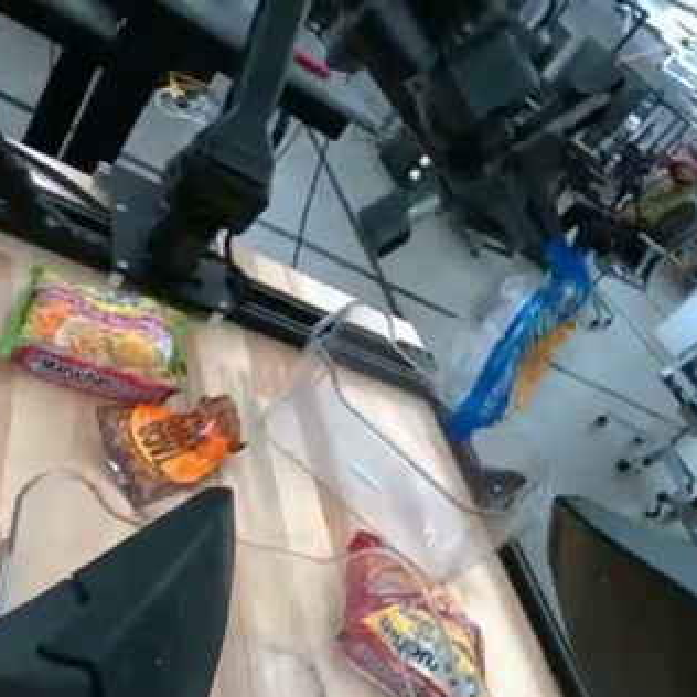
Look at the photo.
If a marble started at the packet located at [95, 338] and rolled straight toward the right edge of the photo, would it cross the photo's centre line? yes
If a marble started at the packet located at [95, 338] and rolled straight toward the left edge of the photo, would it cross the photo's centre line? no
